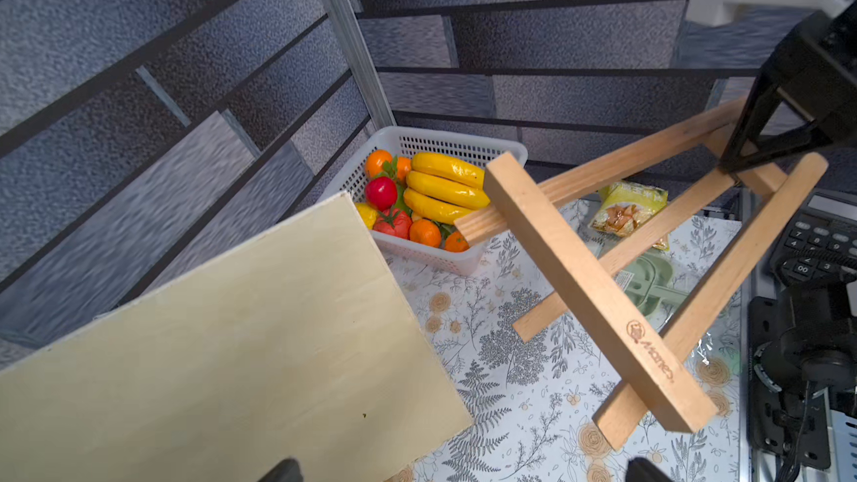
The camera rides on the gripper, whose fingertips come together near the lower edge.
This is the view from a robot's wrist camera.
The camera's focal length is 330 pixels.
**Should the TCP slide left or right to align with the leaning board near x=212, y=372?
A: left
B: right**
A

**From this vantage point, how far off is the leaning board near x=212, y=372?
A: 0.163 m
B: 0.518 m
C: 0.091 m
D: 0.290 m**
D

